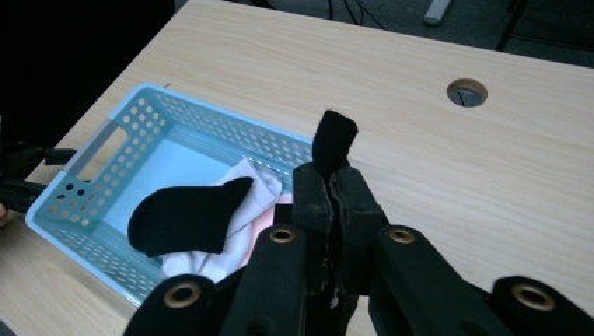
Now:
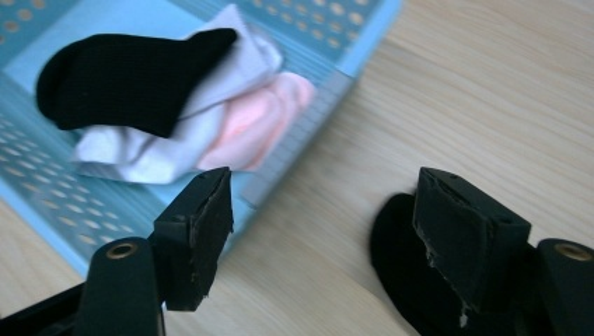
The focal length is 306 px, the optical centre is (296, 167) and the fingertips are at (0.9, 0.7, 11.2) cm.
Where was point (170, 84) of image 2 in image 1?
[217, 219]
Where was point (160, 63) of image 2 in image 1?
[208, 205]
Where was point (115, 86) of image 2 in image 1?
[181, 224]
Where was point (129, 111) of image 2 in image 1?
[193, 239]
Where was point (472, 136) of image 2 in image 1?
[415, 216]
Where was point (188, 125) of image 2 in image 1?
[230, 242]
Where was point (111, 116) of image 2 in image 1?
[181, 244]
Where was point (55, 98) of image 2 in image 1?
[141, 236]
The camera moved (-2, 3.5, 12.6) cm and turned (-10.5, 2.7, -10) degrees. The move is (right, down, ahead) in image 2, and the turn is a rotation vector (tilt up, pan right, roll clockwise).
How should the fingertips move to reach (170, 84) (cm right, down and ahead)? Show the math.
Same point in image 1: (217, 219)
Lens distortion: small
Without the rotation = (217, 219) rotated by (10.5, -2.7, 10) degrees = (199, 147)
Shift in y = 147 - 84 = 63 px
Pixels from centre = 147 - 167 = -20 px
Depth = (focal length * move down - pixels from centre * move ahead) / shift = (306 * 3.5 - (-20) * 12.6) / 63 = (1071 - (-252)) / 63 = 1323 / 63 = 21.0 cm
Right of the camera = (x - centre x) * depth / focal length = (170 - 296) * 21.0 / 306 = -8.6 cm
Down from the camera = (y - centre y) * depth / focal length = (84 - 167) * 21.0 / 306 = -5.7 cm
From the fingertips = (right, down, depth) - fingertips = (-8.6, -5.7, 21.0) - (0.9, 0.7, 11.2) = (-9.5, -6.4, 9.8) cm
If I closed now, would that point be between the fingertips? no
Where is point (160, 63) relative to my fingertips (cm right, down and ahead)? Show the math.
Same point in image 1: (208, 205)
Lens distortion: small
Without the rotation = (208, 205) rotated by (10.5, -2.7, 10) degrees = (192, 132)
Shift in y = 132 - 63 = 69 px
Pixels from centre = 132 - 167 = -35 px
Depth = (focal length * move down - pixels from centre * move ahead) / shift = (306 * 3.5 - (-35) * 12.6) / 69 = (1071 - (-441)) / 69 = 1512 / 69 = 21.9 cm
Right of the camera = (x - centre x) * depth / focal length = (160 - 296) * 21.9 / 306 = -9.7 cm
Down from the camera = (y - centre y) * depth / focal length = (63 - 167) * 21.9 / 306 = -7.4 cm
From the fingertips = (right, down, depth) - fingertips = (-9.7, -7.4, 21.9) - (0.9, 0.7, 11.2) = (-10.6, -8.1, 10.7) cm
If I closed now, would that point be between the fingertips? no
